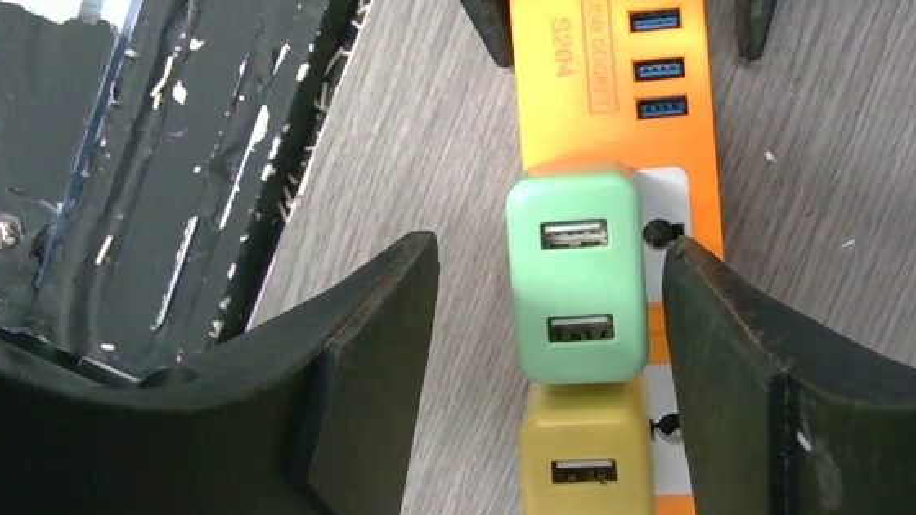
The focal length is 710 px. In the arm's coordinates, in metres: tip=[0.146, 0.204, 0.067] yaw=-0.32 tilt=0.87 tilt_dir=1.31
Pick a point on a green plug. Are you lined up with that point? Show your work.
Green plug: pixel (574, 210)
Spot straight below the gripper: (544, 251)
Gap right in the picture ≈ 0.007 m
Gap up in the picture ≈ 0.010 m
Picture right, in the arm's axes = (cos(yaw), sin(yaw)) = (cos(-0.32), sin(-0.32)) = (0.949, -0.315)
Picture up, in the arm's axes = (-sin(yaw), cos(yaw)) = (0.315, 0.949)
Move = gap right × picture right + gap up × picture up = 0.007 × (0.949, -0.315) + 0.010 × (0.315, 0.949) = (0.010, 0.007) m
New position = tip + move = (0.146, 0.204) + (0.010, 0.007) = (0.156, 0.211) m
Distance to move = √(0.010² + 0.007²) = 0.012 m
Lined up (within 0.02 m)? 0.012 < 0.02, so yes
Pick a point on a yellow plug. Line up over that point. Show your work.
Yellow plug: pixel (584, 430)
Spot straight below the gripper: (544, 251)
Gap right in the picture ≈ 0.008 m
Gap up in the picture ≈ -0.032 m
Picture right, in the arm's axes = (cos(yaw), sin(yaw)) = (cos(-0.32), sin(-0.32)) = (0.949, -0.315)
Picture up, in the arm's axes = (-sin(yaw), cos(yaw)) = (0.315, 0.949)
Move = gap right × picture right + gap up × picture up = 0.008 × (0.949, -0.315) + (-0.032) × (0.315, 0.949) = (-0.002, -0.033) m
New position = tip + move = (0.146, 0.204) + (-0.002, -0.033) = (0.144, 0.171) m
Distance to move = √((-0.002)² + (-0.033)²) = 0.033 m
Lined up before moving (within 0.02 m)? 0.033 ≥ 0.02, so no
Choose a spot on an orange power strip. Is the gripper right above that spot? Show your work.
Orange power strip: pixel (609, 8)
Spot straight below the gripper: (544, 251)
Gap right in the picture ≈ 0.014 m
Gap up in the picture ≈ 0.056 m
Picture right, in the arm's axes = (cos(yaw), sin(yaw)) = (cos(-0.32), sin(-0.32)) = (0.949, -0.315)
Picture up, in the arm's axes = (-sin(yaw), cos(yaw)) = (0.315, 0.949)
Move = gap right × picture right + gap up × picture up = 0.014 × (0.949, -0.315) + 0.056 × (0.315, 0.949) = (0.031, 0.049) m
New position = tip + move = (0.146, 0.204) + (0.031, 0.049) = (0.177, 0.253) m
Distance to move = √(0.031² + 0.049²) = 0.058 m
Lined up (within 0.02 m)? 0.058 ≥ 0.02, so no
